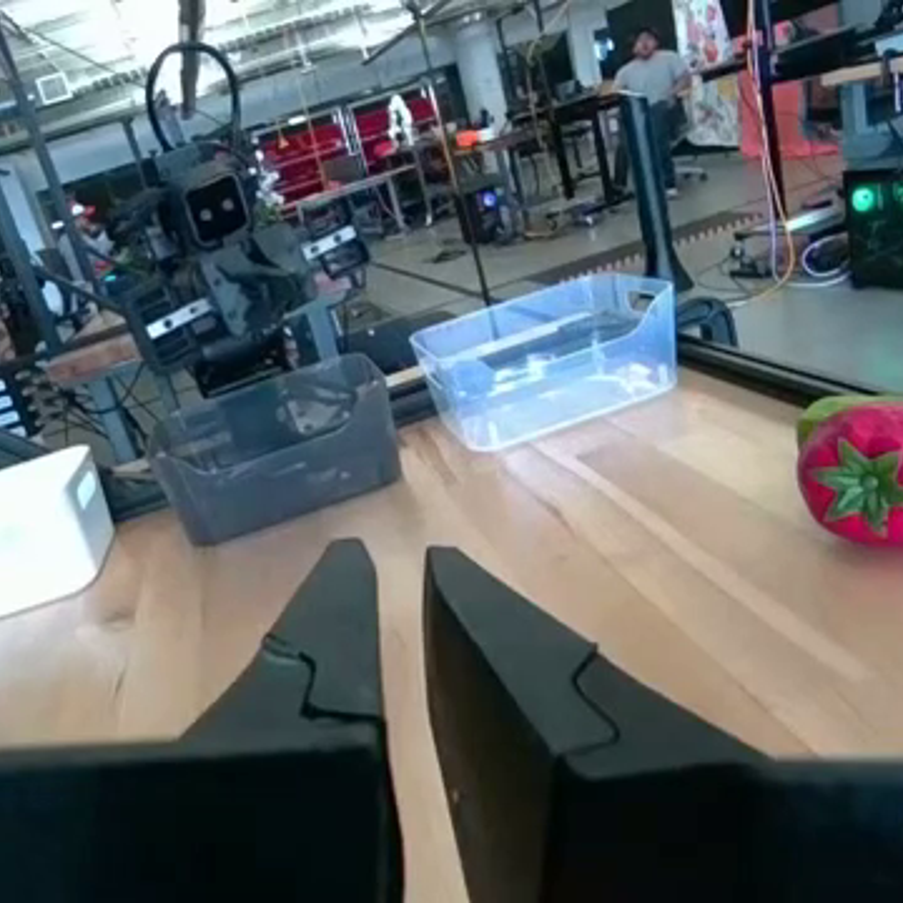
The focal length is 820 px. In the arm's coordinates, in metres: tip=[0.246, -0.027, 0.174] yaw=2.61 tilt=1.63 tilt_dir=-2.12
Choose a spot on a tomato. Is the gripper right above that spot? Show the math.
Tomato: pixel (884, 467)
Where the gripper would land: below the picture
Error right in the picture ≈ 0.211 m
Error up in the picture ≈ 0.253 m
Picture right, in the arm's axes = (cos(yaw), sin(yaw)) = (cos(2.61), sin(2.61)) = (-0.862, 0.507)
Picture up, in the arm's axes = (-sin(yaw), cos(yaw)) = (-0.507, -0.862)
Move = error right · picture right + error up · picture up = 0.211 · (-0.862, 0.507) + 0.253 · (-0.507, -0.862) = (-0.310, -0.111) m
Goal = tip + move = (0.246, -0.027) + (-0.310, -0.111) = (-0.064, -0.138) m
Length of the move = √((-0.310)² + (-0.111)²) = 0.329 m
Lined up (within 0.02 m)? 0.329 ≥ 0.02, so no
